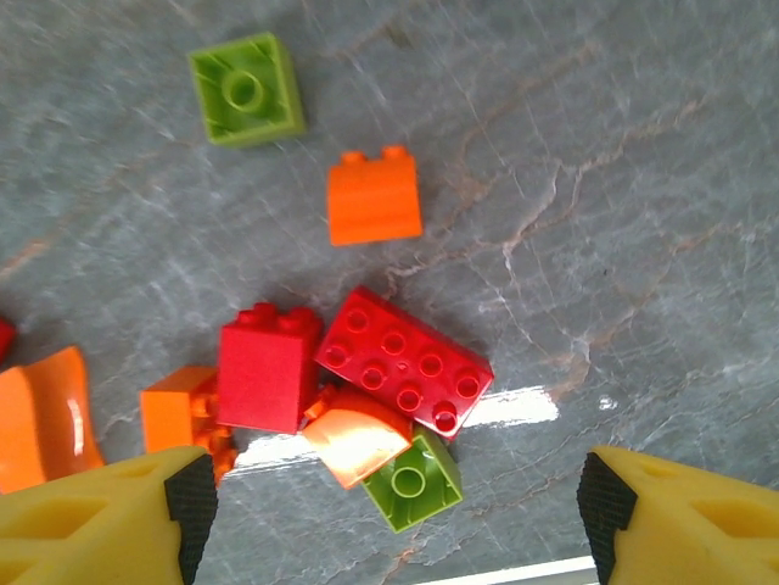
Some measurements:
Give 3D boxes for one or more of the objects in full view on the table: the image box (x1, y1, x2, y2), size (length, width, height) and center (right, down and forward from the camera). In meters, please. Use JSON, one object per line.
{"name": "green toy brick", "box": [189, 33, 306, 147], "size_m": [0.035, 0.035, 0.024], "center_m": [-0.050, -0.073, 0.178]}
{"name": "orange curved toy block", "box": [302, 386, 413, 490], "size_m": [0.033, 0.032, 0.032], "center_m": [-0.011, 0.049, 0.190]}
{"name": "red toy brick", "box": [218, 302, 323, 434], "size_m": [0.044, 0.033, 0.031], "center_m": [-0.045, 0.027, 0.190]}

